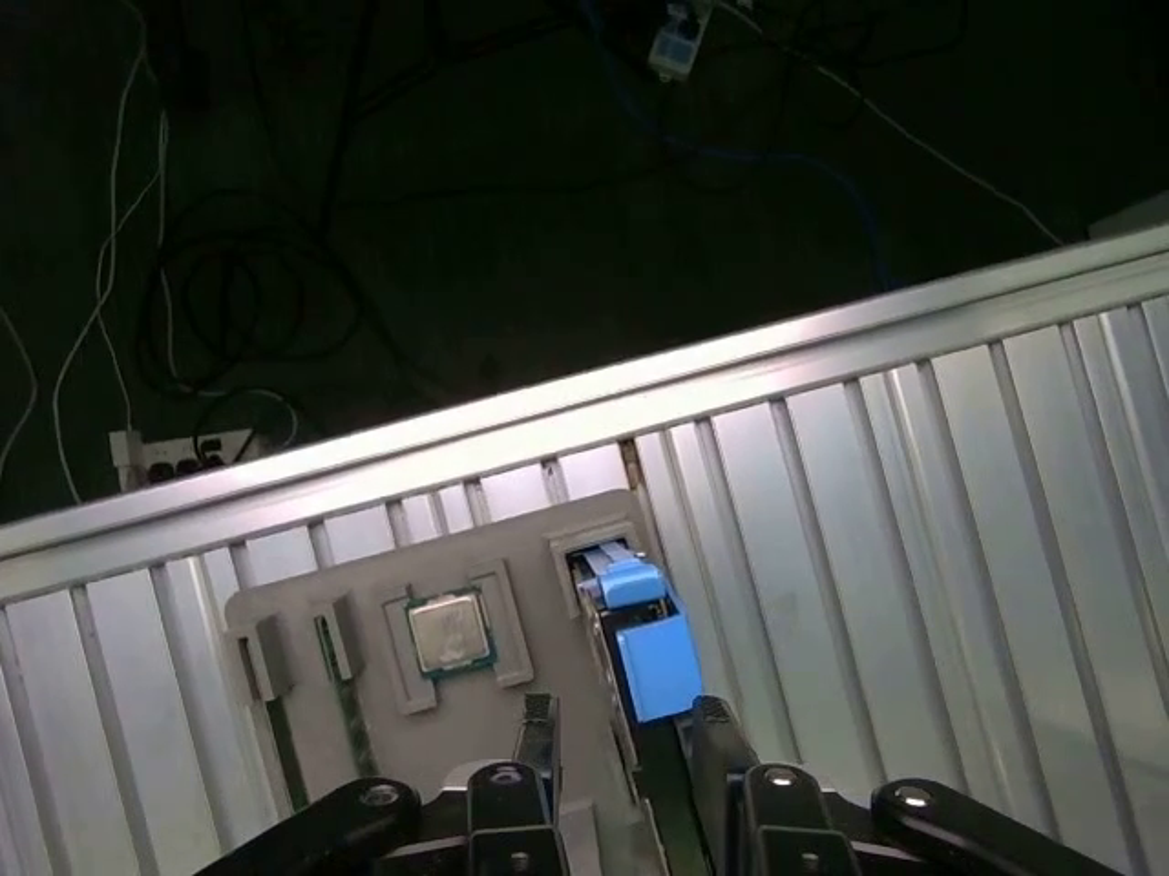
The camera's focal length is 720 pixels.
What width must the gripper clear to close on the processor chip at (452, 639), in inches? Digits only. 1.3
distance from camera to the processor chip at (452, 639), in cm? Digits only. 33.8
